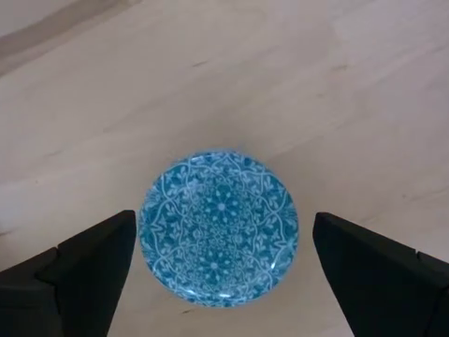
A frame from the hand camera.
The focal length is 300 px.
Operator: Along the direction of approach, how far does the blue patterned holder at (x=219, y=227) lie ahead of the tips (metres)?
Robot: 0.005
